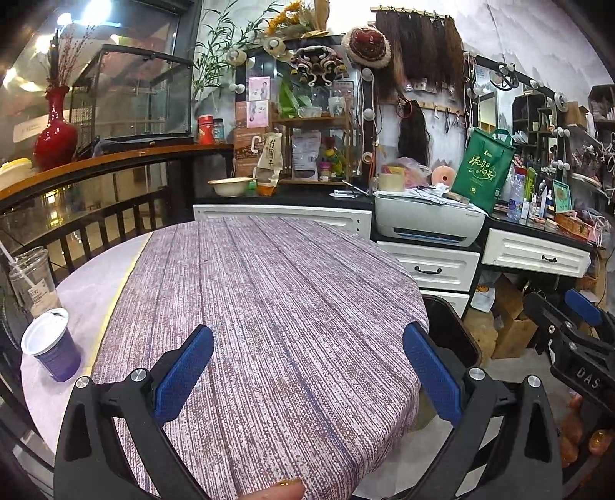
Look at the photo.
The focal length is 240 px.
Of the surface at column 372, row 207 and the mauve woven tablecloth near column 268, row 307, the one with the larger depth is the surface at column 372, row 207.
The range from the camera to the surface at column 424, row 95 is 33.9 inches.
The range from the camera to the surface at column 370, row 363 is 8.5 inches.
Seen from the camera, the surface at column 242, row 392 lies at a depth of 7.2 inches.
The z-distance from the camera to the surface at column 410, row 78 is 32.4 inches.
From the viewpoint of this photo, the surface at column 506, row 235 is 26.3 inches away.
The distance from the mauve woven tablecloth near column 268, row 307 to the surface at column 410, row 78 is 47.6 inches.
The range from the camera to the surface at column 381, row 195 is 29.5 inches.
